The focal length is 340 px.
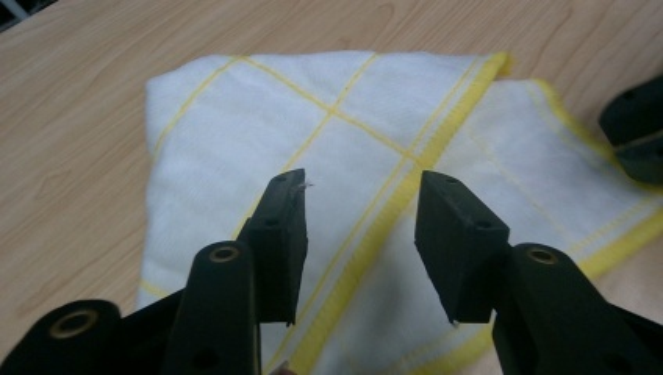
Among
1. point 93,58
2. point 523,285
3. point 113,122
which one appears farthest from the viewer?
point 93,58

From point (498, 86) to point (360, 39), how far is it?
91 millimetres

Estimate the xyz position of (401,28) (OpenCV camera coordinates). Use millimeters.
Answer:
(42, -97, 206)

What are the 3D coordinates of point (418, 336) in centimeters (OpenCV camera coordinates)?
(3.0, 5.1, 11.6)

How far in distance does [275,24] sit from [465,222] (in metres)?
0.204

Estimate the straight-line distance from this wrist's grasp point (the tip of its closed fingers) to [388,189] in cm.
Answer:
2.0

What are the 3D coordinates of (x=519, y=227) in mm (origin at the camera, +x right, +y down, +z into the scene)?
(72, 15, 130)

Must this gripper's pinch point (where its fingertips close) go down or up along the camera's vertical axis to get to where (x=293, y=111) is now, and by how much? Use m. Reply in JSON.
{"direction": "up", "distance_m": 0.038}

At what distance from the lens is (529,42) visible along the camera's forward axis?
0.606 feet

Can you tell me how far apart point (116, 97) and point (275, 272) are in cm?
20.1

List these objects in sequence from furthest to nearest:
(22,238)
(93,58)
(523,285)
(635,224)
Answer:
(93,58) → (22,238) → (635,224) → (523,285)

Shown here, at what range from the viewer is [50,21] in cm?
27.5

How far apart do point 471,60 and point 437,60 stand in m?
0.017

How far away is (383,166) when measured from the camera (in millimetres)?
131

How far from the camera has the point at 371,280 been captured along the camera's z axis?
121mm

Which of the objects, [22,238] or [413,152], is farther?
[22,238]

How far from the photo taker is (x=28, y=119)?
0.705 ft

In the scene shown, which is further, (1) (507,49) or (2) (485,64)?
(1) (507,49)

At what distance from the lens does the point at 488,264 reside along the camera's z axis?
0.075 metres

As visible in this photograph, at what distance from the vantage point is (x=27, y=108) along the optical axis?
221mm

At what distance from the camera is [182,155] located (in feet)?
0.418

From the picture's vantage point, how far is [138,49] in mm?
236

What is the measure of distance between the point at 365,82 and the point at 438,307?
0.297 ft

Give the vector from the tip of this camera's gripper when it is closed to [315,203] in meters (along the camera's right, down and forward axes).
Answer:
(-0.016, -0.001, 0.014)

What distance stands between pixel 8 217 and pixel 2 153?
53 millimetres

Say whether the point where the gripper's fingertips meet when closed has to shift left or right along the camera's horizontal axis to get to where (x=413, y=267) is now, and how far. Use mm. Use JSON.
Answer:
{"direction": "right", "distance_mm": 20}

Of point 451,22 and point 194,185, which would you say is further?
point 451,22
